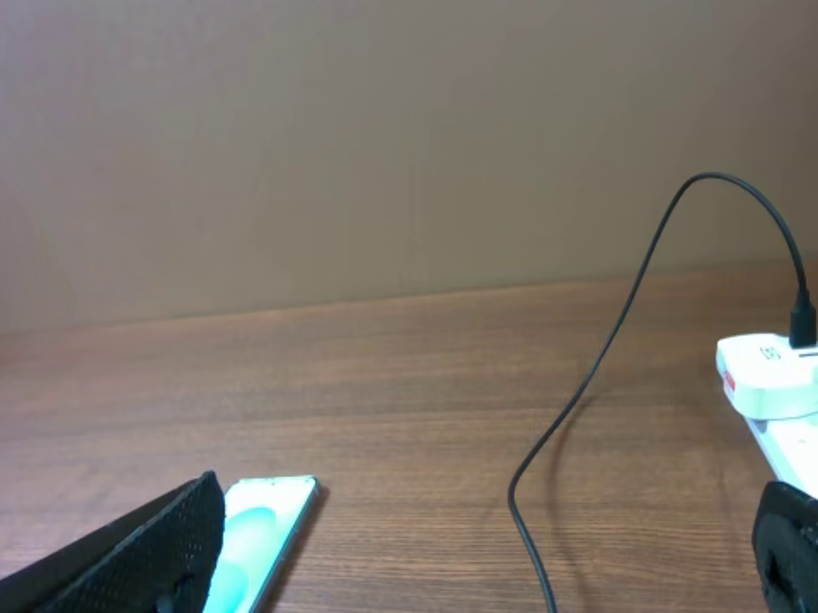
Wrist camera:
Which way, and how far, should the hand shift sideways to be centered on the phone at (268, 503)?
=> 148 mm to the left.
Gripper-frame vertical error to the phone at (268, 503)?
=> 200 mm down.
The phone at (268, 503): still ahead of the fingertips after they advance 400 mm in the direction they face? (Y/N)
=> N
